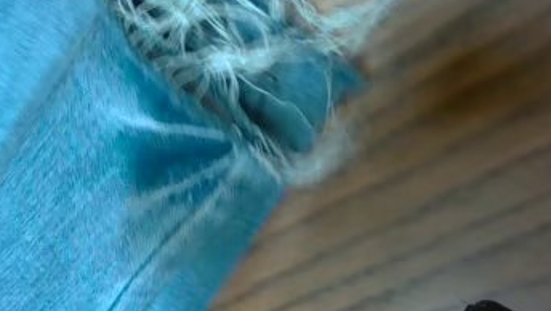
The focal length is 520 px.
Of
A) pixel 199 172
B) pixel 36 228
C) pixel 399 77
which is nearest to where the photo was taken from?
pixel 399 77

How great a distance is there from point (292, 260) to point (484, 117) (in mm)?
68

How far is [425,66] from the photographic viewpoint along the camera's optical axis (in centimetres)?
13.9

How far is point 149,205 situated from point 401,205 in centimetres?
7.9

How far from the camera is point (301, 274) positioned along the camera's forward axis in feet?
0.534

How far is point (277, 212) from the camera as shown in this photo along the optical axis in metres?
0.160

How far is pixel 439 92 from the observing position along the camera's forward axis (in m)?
0.139

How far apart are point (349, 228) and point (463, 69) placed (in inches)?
2.10

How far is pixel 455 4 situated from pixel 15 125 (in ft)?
0.485

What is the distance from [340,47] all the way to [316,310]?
80 mm

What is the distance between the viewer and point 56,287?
0.626ft

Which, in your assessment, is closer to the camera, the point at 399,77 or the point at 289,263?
the point at 399,77

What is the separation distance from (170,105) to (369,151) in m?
0.061

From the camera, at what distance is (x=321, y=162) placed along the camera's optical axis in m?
0.152

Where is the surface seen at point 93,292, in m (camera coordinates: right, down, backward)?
(-0.067, 0.050, -0.186)

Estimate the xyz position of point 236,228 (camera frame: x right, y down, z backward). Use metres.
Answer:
(-0.013, 0.023, -0.164)

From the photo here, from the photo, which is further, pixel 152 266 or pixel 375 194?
pixel 152 266

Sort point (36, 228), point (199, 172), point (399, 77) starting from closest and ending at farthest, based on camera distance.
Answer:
point (399, 77)
point (199, 172)
point (36, 228)

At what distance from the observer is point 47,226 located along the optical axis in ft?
0.605

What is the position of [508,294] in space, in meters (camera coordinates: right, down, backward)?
(0.062, 0.037, -0.147)

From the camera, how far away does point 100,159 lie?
17.1 cm

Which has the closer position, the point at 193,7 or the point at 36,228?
the point at 193,7

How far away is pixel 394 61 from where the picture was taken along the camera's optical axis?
5.52 inches
